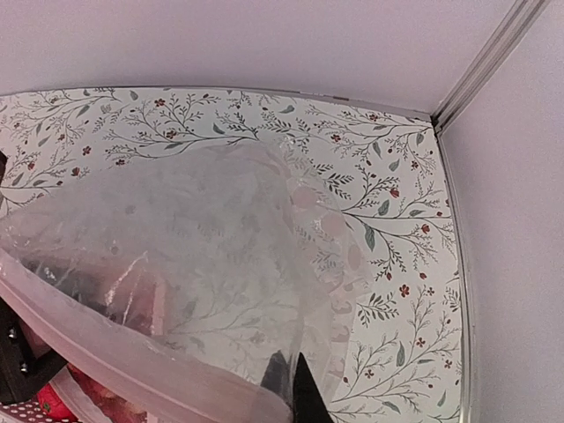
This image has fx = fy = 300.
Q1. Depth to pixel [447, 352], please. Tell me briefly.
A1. Estimated at 358 millimeters.

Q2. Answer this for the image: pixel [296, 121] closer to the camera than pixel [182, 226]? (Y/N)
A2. N

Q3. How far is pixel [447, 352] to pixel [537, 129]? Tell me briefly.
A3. About 345 millimeters apart.

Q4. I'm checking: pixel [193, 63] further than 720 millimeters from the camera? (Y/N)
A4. N

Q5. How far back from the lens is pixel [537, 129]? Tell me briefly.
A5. It's 308 millimeters away.

